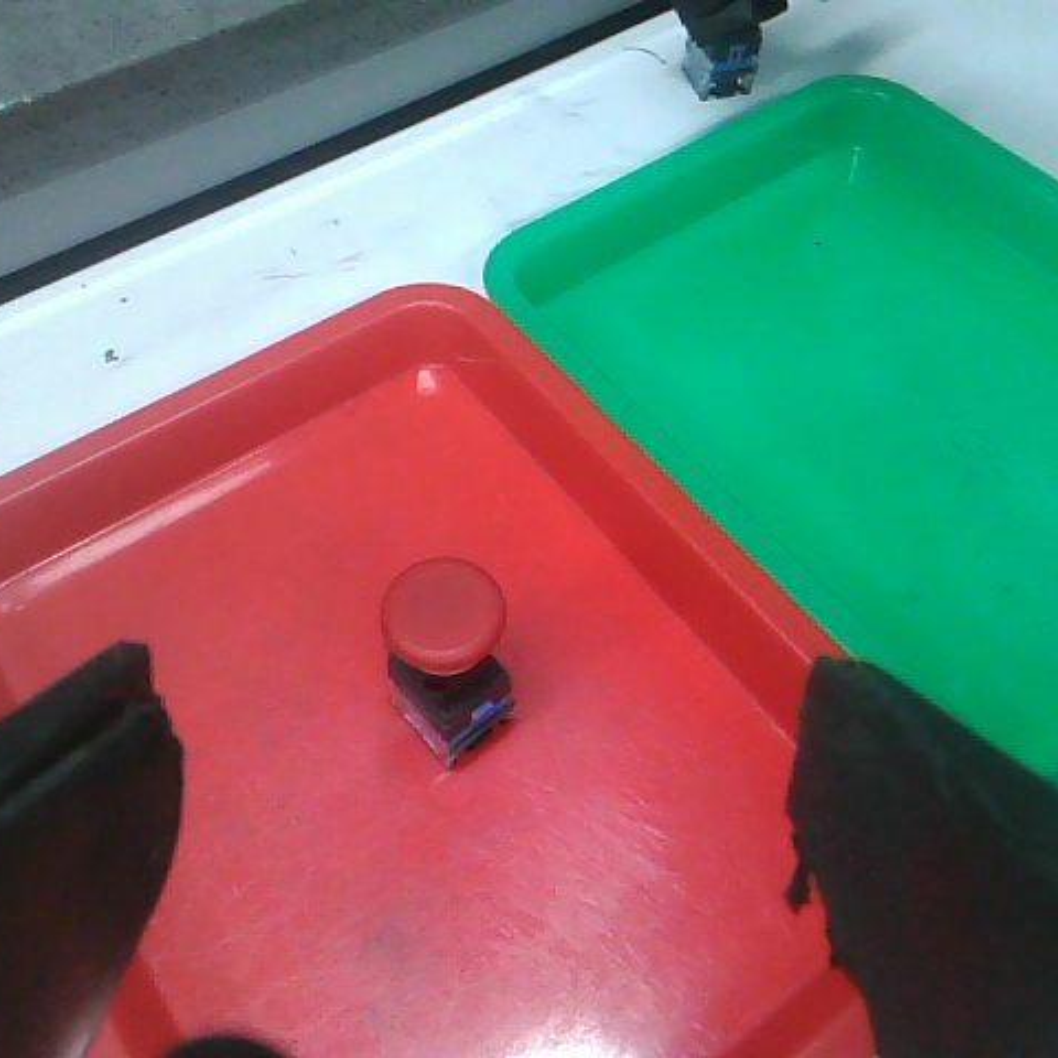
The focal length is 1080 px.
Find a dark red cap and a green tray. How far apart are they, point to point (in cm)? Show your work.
Dark red cap: pixel (444, 607), depth: about 31.9 cm
Green tray: pixel (900, 358), depth: about 48.2 cm
Gap in the image plane: about 21.5 cm
Depth gap = 48.2 - 31.9 = 16.3 cm
Straight-line distance = sqrt(gap in the image plane^2 + depth gap^2) = sqrt(21.5^2 + 16.3^2) = 27.0 cm
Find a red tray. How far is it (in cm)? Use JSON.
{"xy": [556, 898], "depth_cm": 34.6}
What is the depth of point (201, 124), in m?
0.511
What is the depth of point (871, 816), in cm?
9.5
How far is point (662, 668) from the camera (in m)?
0.392
